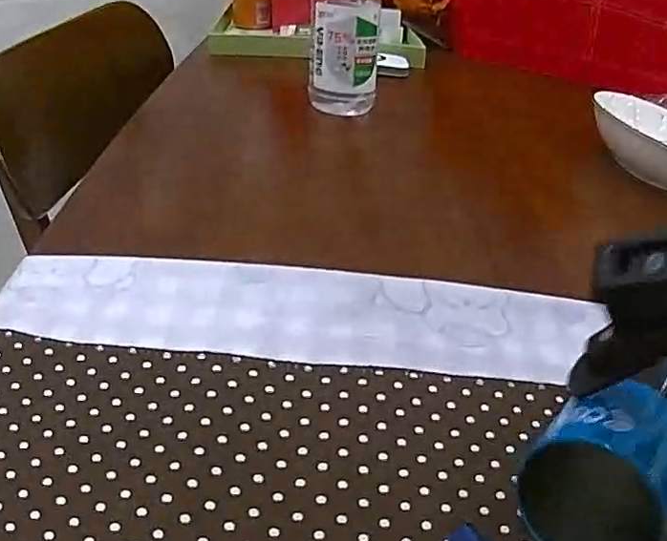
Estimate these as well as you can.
(1) i need the depth for pixel (x=29, y=468)
Measure in inches. Just the number.
Solution: 8
(2) the depth at pixel (x=17, y=315)? Measure in inches. Just the number.
Solution: 11
(3) How far off is pixel (x=91, y=479) from whoever took this picture? Measure in inches. Just the number.
Solution: 8
(4) distance pixel (x=17, y=315) and pixel (x=164, y=415)
Measure in inches. Just the number.
Solution: 5
(5) Pixel (x=164, y=415) farther than pixel (x=150, y=522) by? Measure in inches. Just the number.
Solution: 2
